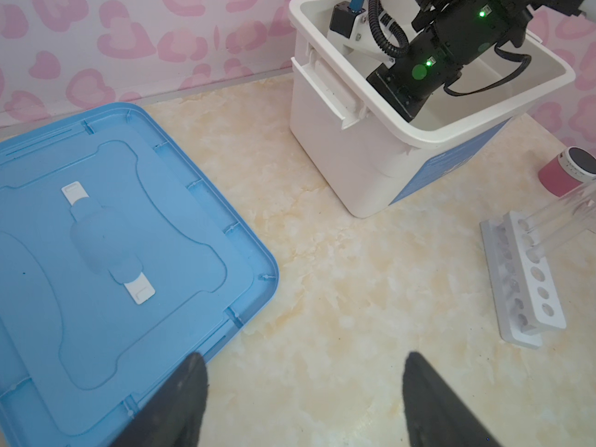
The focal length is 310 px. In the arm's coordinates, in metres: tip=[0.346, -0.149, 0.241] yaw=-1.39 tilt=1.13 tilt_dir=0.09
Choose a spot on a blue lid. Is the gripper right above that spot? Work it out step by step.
Blue lid: pixel (86, 252)
Where the gripper would land: (248, 423)
Offset right in the image ≈ -0.180 m
Offset up in the image ≈ 0.137 m
Image right, in the arm's axes = (cos(yaw), sin(yaw)) = (cos(-1.39), sin(-1.39)) = (0.180, -0.984)
Image up, in the arm's axes = (-sin(yaw), cos(yaw)) = (0.984, 0.180)
Move = offset right · image right + offset up · image up = -0.180 · (0.180, -0.984) + 0.137 · (0.984, 0.180) = (0.102, 0.202) m
New position = tip + move = (0.346, -0.149) + (0.102, 0.202) = (0.448, 0.053) m
Length of the move = √(0.102² + 0.202²) = 0.226 m
Lined up (within 0.02 m)? 0.226 ≥ 0.02, so no
